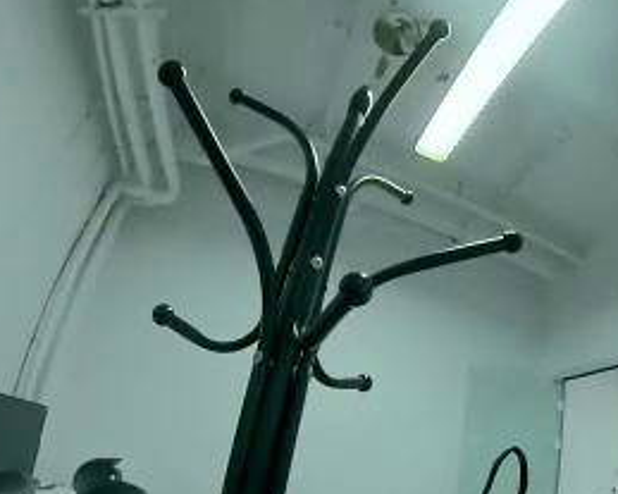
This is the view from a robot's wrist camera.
**Is the separation between point (433, 120) and the camera under 300 cm? Return a boolean.**
true

**Report the depth value at point (456, 149). Roughly is fine.**
about 281 cm

**Can you measure point (433, 120) to point (595, 488)? Roughly is fine.**
about 281 cm

**Report the point-to-point distance between point (602, 282) and point (323, 359). Roughly is fine.**
about 252 cm

**Range to point (213, 278)? Roughly is fine.**
about 270 cm

